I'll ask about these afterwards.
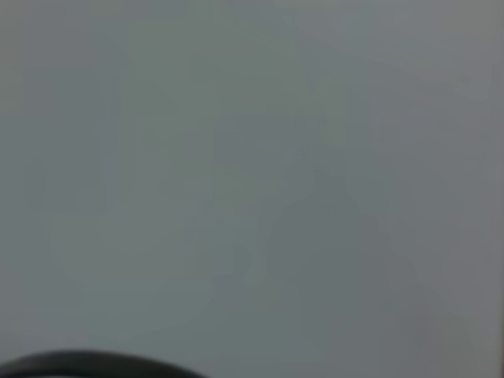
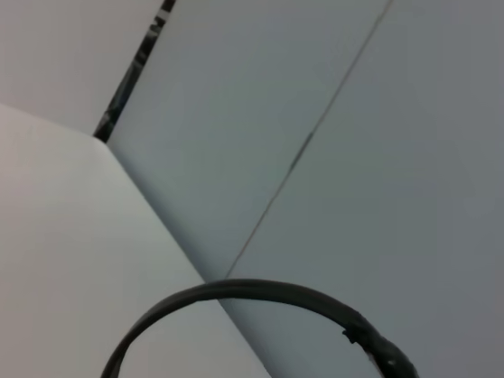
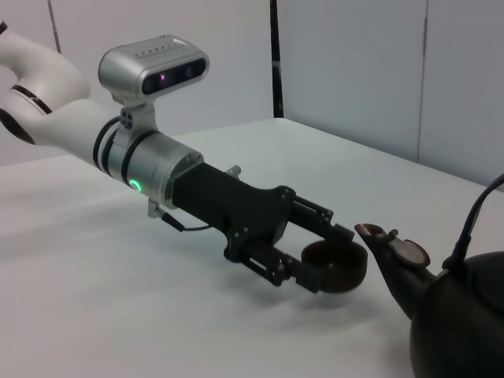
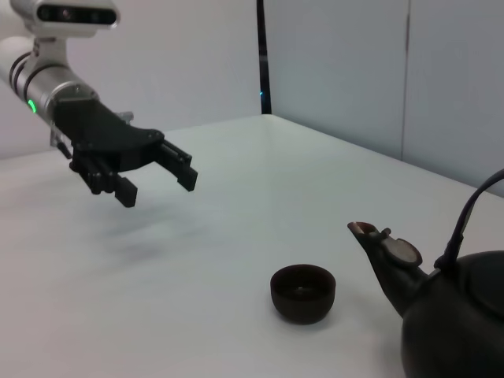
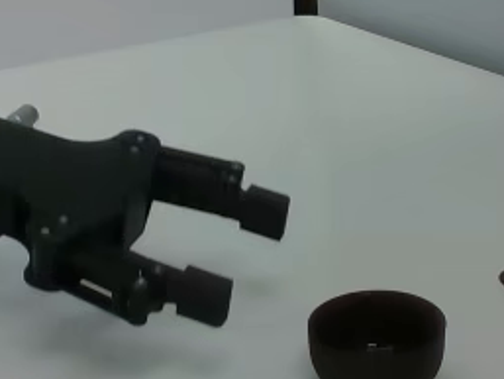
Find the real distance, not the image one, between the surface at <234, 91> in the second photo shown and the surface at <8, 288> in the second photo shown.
~35.7 cm
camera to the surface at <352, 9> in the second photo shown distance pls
~55.1 cm
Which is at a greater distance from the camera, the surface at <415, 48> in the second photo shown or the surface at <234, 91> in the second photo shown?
the surface at <234, 91> in the second photo shown
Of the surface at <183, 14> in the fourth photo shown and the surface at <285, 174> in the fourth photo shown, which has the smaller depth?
the surface at <285, 174> in the fourth photo shown
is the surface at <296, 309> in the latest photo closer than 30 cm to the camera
no
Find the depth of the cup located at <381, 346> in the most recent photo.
~45.8 cm
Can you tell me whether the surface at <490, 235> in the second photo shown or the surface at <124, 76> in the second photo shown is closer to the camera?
the surface at <490, 235> in the second photo shown
